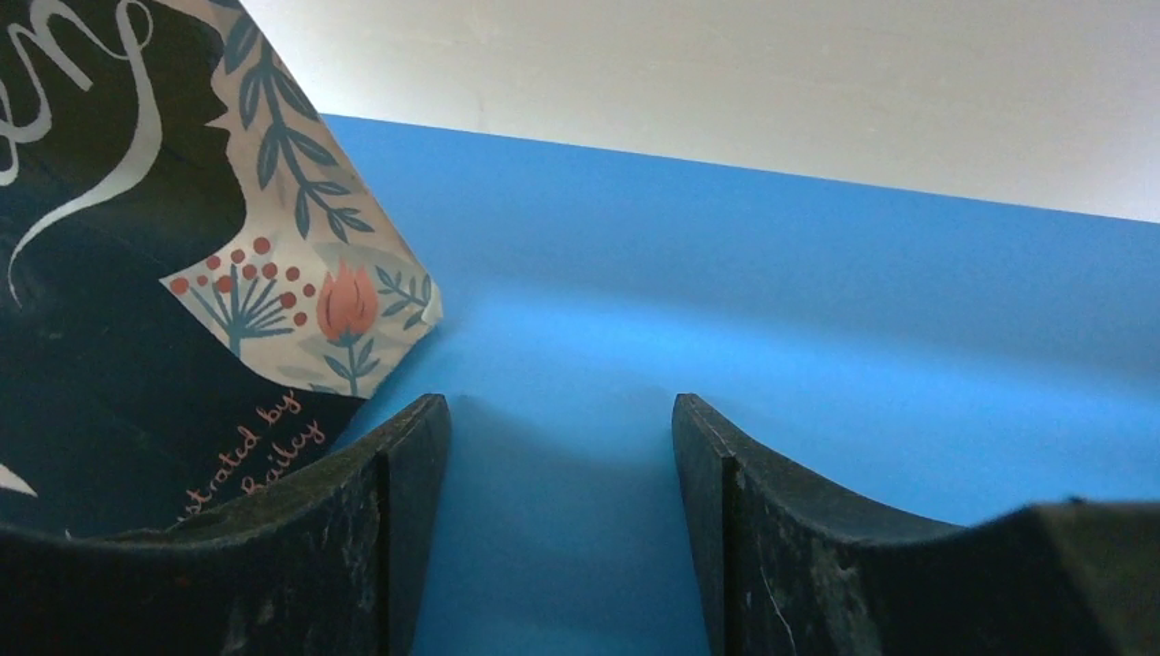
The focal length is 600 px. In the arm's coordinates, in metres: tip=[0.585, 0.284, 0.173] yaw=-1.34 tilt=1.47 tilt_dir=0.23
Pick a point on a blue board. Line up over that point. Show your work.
Blue board: at (915, 331)
Spot straight below the gripper: (558, 420)
Error right in the picture: about 0.104 m
Error up in the picture: about 0.026 m
Picture right, in the arm's axes = (cos(yaw), sin(yaw)) = (cos(-1.34), sin(-1.34)) = (0.229, -0.973)
Picture up, in the arm's axes = (-sin(yaw), cos(yaw)) = (0.973, 0.229)
Move = error right * picture right + error up * picture up = 0.104 * (0.229, -0.973) + 0.026 * (0.973, 0.229) = (0.049, -0.095) m
Target = tip + move = (0.585, 0.284) + (0.049, -0.095) = (0.634, 0.189) m
Distance to move = sqrt(0.049^2 + (-0.095)^2) = 0.107 m
Lined up to begin with (within 0.02 m)? 0.107 >= 0.02, so no
